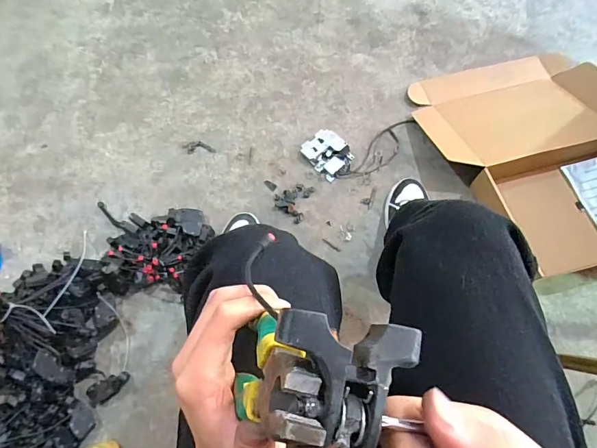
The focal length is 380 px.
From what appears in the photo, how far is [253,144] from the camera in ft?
3.216

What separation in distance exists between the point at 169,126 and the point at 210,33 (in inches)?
13.27

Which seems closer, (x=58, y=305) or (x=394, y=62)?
(x=58, y=305)

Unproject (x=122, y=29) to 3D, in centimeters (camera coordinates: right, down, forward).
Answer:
(-53.0, -58.6, 114.9)

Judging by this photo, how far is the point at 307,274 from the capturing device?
1.086 feet

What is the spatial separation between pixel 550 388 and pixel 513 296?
78 millimetres

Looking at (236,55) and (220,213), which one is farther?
(236,55)

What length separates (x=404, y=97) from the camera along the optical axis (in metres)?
1.025

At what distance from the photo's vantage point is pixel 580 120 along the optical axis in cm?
97.9

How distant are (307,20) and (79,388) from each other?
1110mm

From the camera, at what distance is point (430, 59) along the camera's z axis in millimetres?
1081

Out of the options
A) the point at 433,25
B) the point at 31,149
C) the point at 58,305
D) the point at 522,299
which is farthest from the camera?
the point at 433,25

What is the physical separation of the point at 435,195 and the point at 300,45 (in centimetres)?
57.6

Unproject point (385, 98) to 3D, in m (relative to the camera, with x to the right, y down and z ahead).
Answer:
(0.234, -0.338, 1.028)

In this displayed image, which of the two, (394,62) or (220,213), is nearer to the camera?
(220,213)

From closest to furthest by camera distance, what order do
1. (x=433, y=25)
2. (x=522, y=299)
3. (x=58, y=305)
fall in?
(x=522, y=299)
(x=58, y=305)
(x=433, y=25)

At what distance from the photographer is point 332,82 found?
105.1 cm

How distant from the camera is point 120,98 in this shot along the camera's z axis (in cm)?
105.6

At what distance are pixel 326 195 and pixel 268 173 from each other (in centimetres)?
15.6

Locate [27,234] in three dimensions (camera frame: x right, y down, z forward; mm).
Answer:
(-651, 25, 913)

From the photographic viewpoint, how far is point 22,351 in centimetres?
73.9

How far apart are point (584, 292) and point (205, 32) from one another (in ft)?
3.937

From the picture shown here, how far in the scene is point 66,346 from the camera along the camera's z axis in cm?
75.9
